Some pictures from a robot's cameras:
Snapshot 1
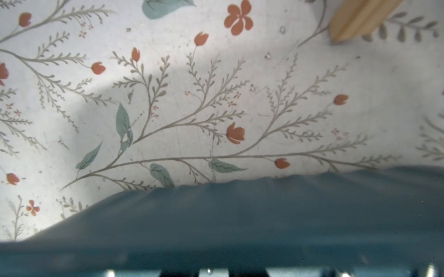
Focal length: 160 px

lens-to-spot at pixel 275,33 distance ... 0.092 m.
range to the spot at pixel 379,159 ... 0.088 m.
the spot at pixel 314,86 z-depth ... 0.091 m.
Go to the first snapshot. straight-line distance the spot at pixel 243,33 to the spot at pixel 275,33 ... 0.019 m.
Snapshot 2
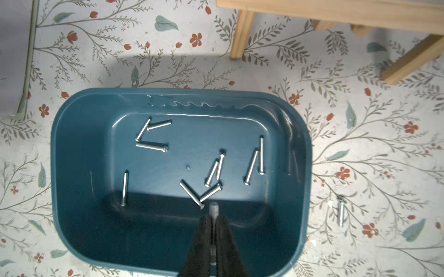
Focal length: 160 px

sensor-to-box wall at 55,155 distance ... 0.150 m.
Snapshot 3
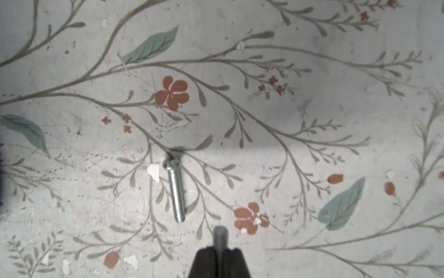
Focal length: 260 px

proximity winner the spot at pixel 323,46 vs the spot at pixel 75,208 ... The spot at pixel 323,46.
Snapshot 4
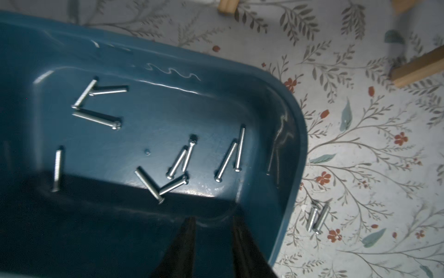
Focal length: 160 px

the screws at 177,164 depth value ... 0.166 m.
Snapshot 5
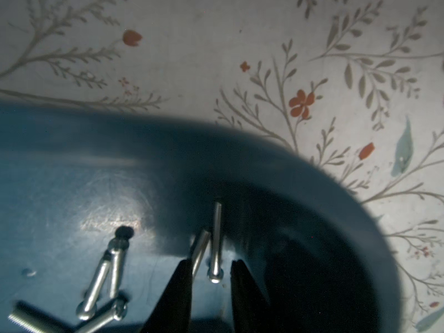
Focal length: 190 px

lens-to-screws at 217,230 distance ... 0.097 m.
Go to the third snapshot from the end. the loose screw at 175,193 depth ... 0.137 m.
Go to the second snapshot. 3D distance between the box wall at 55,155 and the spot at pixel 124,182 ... 0.080 m.
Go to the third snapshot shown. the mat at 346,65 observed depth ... 0.126 m.
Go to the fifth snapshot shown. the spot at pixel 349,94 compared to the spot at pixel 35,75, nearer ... The spot at pixel 35,75.
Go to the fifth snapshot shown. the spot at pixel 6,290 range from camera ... 0.088 m.
